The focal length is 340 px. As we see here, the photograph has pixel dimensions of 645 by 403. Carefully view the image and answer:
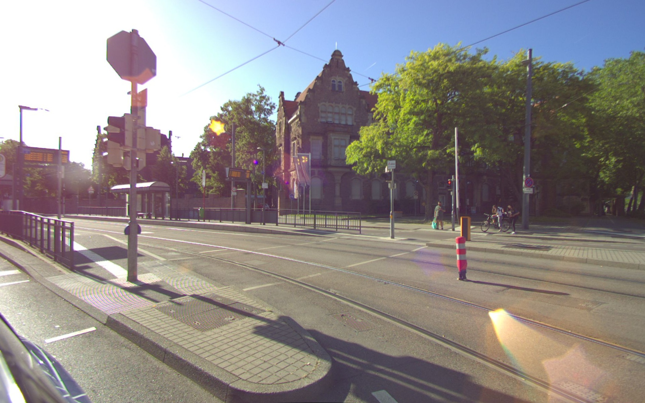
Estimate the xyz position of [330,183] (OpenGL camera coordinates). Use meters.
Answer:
(1.69, 2.03, -42.42)

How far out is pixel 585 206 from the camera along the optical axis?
49.8m

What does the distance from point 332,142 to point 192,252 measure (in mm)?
33196

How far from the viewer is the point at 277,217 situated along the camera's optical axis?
19942 mm

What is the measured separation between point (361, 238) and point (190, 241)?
6.63m

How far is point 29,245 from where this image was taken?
9.93 meters

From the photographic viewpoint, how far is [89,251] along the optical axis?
364 inches

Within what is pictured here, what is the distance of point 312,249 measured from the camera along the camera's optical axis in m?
10.6

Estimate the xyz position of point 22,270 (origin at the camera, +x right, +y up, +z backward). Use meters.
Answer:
(-6.42, -1.49, -7.30)

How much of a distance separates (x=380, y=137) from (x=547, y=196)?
45293mm

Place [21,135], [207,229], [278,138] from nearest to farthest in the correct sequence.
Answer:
[21,135] → [207,229] → [278,138]

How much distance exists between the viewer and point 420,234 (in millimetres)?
15497

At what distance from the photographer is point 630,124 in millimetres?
30227

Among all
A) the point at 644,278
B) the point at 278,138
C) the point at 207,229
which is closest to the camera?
the point at 644,278

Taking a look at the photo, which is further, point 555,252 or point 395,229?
point 395,229

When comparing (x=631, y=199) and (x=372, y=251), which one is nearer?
(x=372, y=251)

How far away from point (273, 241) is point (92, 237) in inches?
244

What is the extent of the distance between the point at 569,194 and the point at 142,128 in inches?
2580

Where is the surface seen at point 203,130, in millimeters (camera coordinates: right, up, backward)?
(-20460, 12139, -60207)

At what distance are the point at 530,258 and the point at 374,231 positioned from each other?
862 centimetres

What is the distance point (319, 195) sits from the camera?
4217 cm

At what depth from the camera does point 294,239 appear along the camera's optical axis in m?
13.5

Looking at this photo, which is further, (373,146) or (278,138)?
(278,138)
